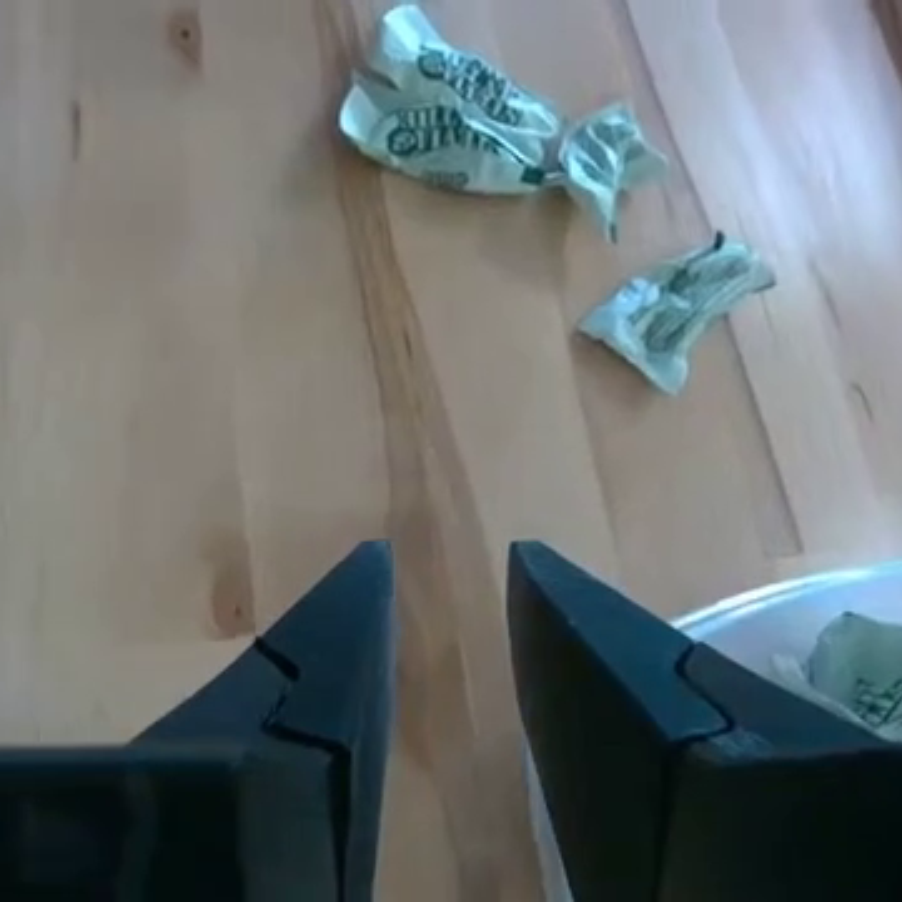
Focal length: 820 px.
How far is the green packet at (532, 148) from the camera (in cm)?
21.9
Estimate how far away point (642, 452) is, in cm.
20.9
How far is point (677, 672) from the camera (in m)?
0.071
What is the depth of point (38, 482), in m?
0.166
